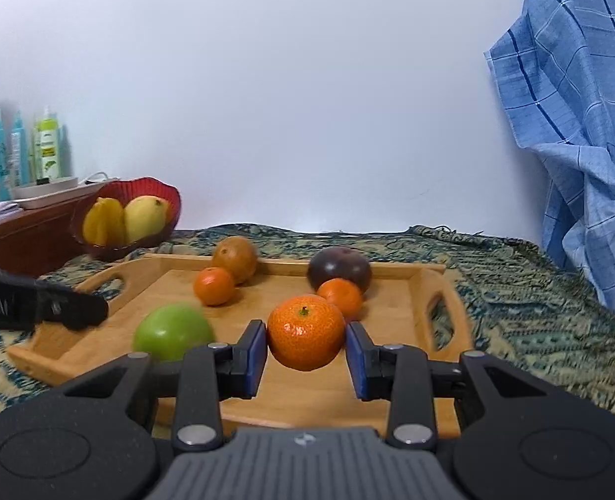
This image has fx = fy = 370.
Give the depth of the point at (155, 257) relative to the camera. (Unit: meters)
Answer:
0.457 meters from the camera.
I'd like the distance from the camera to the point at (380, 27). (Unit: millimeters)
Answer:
Maybe 657 millimeters.
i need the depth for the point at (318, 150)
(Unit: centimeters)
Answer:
About 75.3 centimeters.
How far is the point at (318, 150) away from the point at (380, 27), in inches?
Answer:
I get 11.8 inches.
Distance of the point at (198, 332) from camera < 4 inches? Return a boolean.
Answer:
False
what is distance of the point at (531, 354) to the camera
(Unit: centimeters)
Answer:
26.9 centimeters or so.
